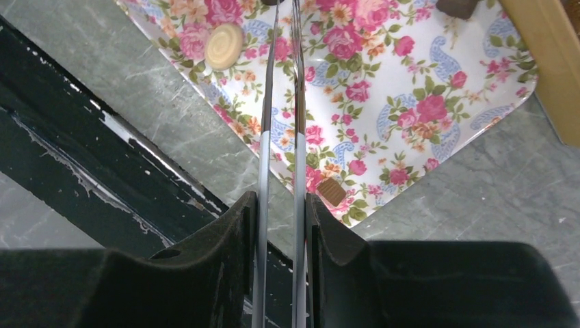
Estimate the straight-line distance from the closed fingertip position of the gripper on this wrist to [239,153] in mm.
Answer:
134

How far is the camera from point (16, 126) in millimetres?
267

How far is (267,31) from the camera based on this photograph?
23.8 cm

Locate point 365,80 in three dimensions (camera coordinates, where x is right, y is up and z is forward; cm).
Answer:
(5.8, 6.8, 24.6)

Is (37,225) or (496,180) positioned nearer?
(496,180)

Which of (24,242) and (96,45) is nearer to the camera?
(96,45)

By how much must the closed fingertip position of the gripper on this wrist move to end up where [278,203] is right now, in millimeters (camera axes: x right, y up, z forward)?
(-11, -21, 136)

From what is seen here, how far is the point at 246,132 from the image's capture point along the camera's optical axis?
0.255 m

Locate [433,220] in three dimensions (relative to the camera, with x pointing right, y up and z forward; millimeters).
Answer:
(133, -56, 284)

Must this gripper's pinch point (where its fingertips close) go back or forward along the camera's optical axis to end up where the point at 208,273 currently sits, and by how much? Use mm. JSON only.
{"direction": "back", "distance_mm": 91}

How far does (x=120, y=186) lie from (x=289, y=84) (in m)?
0.190

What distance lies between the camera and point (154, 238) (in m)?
0.295

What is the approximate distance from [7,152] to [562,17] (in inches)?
17.71

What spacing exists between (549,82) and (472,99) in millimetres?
51

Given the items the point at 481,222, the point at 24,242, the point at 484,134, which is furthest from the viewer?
the point at 24,242

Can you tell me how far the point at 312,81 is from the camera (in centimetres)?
24.6

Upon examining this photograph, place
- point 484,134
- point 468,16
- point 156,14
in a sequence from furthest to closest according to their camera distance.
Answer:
point 484,134 → point 156,14 → point 468,16

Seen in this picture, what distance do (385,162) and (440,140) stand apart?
0.050 m

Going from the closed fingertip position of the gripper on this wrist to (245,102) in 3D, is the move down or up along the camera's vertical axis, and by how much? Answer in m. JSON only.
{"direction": "up", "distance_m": 0.070}

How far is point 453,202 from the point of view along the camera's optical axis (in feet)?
0.911

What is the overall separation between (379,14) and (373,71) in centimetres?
4.3

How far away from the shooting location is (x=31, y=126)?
0.882ft

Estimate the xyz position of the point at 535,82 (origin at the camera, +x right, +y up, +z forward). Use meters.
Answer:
(0.186, 0.062, 0.227)

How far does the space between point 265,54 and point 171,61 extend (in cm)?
7.5

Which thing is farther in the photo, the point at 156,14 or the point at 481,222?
the point at 481,222

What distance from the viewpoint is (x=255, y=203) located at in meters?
0.131

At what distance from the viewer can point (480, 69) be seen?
24.0 cm
